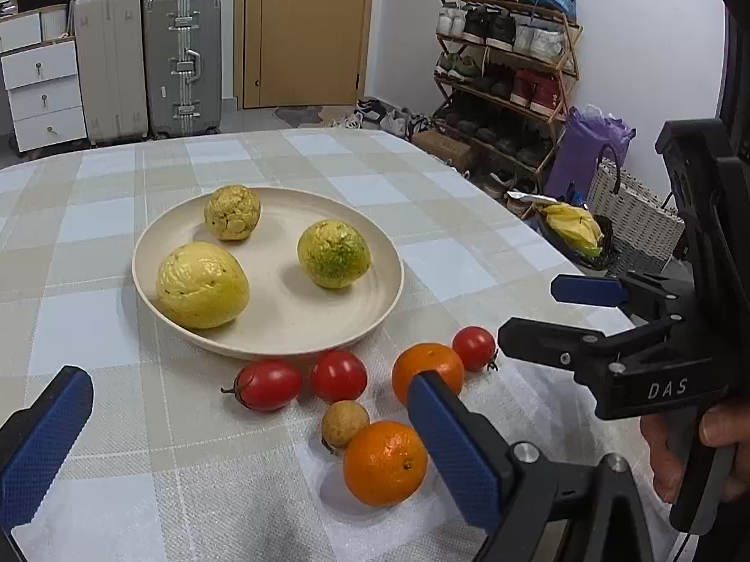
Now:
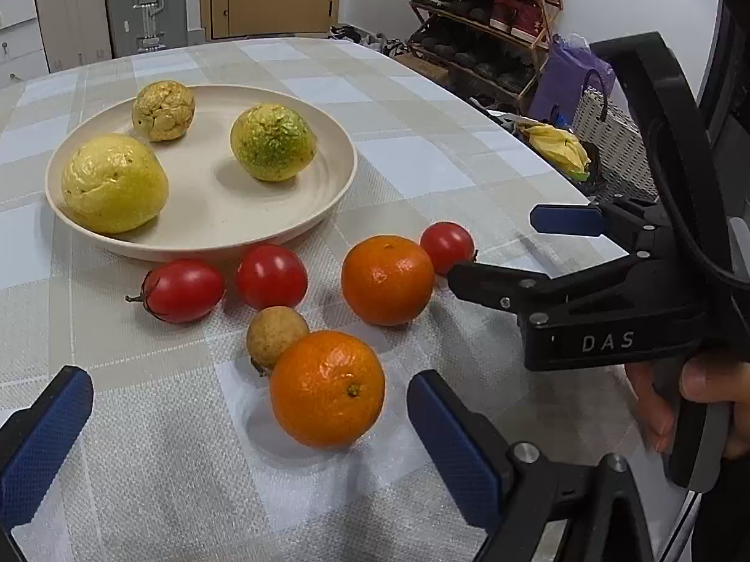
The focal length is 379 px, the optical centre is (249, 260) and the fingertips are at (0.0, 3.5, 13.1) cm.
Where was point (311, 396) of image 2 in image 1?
[378, 469]
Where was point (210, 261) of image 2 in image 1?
[290, 362]
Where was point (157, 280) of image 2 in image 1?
[250, 378]
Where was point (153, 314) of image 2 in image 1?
[243, 404]
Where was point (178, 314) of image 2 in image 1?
[264, 404]
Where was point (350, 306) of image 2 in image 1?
[399, 399]
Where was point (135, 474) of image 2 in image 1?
[230, 530]
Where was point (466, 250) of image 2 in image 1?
[489, 350]
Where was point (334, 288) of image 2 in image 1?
[384, 382]
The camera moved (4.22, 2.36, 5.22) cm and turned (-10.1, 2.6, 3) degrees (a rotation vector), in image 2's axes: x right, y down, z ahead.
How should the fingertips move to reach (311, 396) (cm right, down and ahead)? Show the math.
Same point in image 1: (378, 469)
Lens distortion: too large to triangulate
Depth by eye ≈ 14.2 cm
Right of the camera ≈ 2.5 cm
Down from the camera ≈ 5.4 cm
Offset = (right, down, depth) - fingertips = (2.5, 5.4, 14.2) - (0.0, 3.5, 13.1) = (2.5, 1.9, 1.1) cm
Between the fingers? no
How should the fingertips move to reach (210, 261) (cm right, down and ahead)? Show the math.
Same point in image 1: (290, 362)
Lens distortion: small
Without the rotation = (290, 362) rotated by (10.1, -2.6, -3) degrees = (275, 291)
Shift in x = 275 - 210 = 65 px
Pixels from centre = 275 - 249 = 26 px
Depth = (focal length · move right - pixels from centre · move ahead) / shift = (379 · 4.22 - 26 · 5.22) / 65 = (1599.38 - 135.72) / 65 = 1463.66 / 65 = 22.5 cm
Right of the camera = (x - centre x) · depth / focal length = (210 - 249) · 22.5 / 379 = -2.3 cm
Down from the camera = (y - centre y) · depth / focal length = (261 - 260) · 22.5 / 379 = 0.1 cm
Offset = (right, down, depth) - fingertips = (-2.3, 0.1, 22.5) - (0.0, 3.5, 13.1) = (-2.3, -3.4, 9.4) cm
Between the fingers? no
